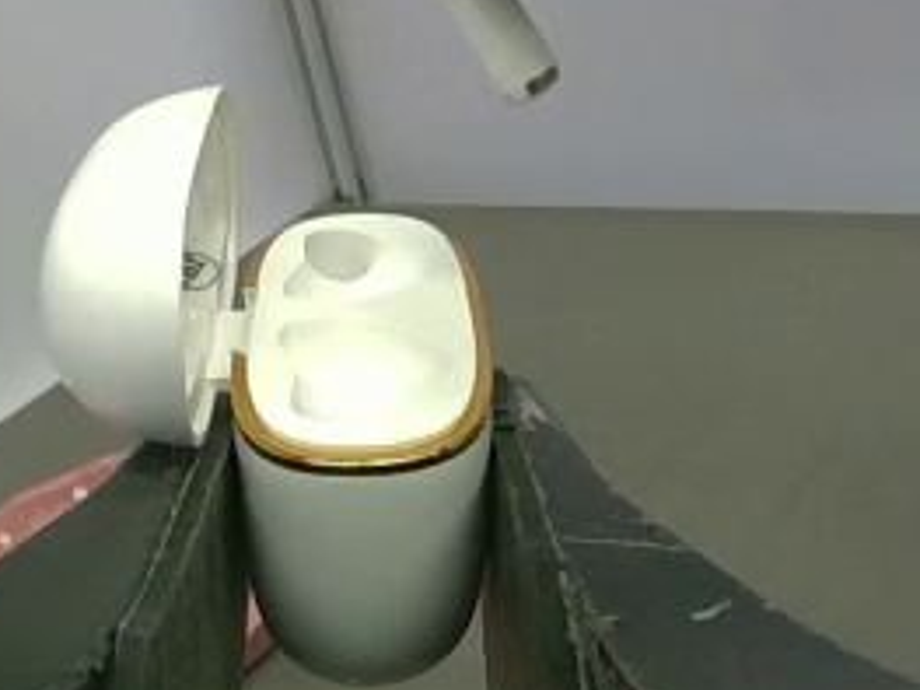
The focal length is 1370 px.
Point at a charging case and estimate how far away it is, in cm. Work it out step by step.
Pixel: (351, 359)
Endpoints: (107, 130), (478, 581)
Apparent size = √((478 - 107)² + (581 - 130)²) = 584 px
Physical size ≈ 5.2 cm
Depth = focal length × physical size / apparent size = 1370 × 5.2 / 584 = 12.2 cm
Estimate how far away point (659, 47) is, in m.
0.90
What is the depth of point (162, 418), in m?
0.12
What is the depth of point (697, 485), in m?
0.59
